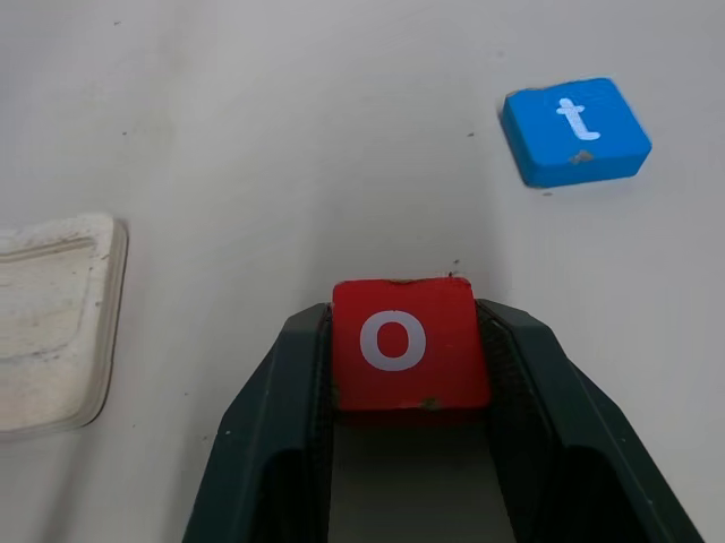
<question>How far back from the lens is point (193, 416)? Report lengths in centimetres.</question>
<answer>9.6 centimetres</answer>
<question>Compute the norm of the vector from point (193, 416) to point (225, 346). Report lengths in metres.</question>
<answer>0.017 metres</answer>
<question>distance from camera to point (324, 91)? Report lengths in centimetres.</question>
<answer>14.7 centimetres</answer>
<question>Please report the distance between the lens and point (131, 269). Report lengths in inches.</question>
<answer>4.6 inches</answer>
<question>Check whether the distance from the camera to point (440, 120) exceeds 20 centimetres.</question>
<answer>no</answer>
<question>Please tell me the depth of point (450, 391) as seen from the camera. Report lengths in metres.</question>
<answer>0.083 metres</answer>
